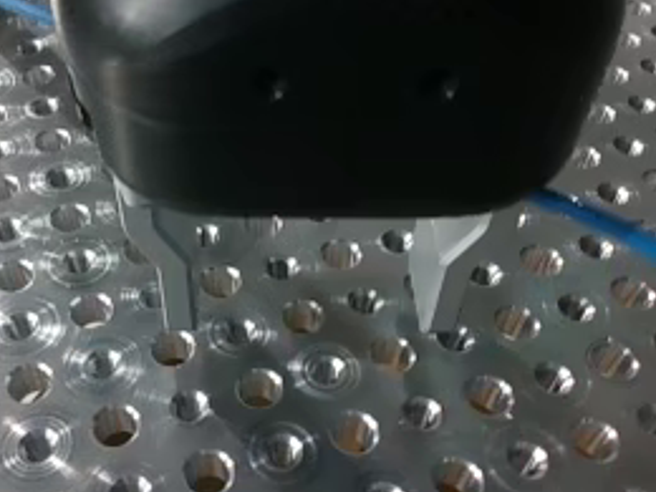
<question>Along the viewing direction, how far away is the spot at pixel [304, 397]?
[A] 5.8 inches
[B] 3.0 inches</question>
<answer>[A]</answer>
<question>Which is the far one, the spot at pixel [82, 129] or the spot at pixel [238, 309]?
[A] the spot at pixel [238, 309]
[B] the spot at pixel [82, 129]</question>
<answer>[B]</answer>
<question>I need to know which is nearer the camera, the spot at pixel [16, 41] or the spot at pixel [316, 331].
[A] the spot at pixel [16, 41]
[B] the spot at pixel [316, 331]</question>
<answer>[B]</answer>
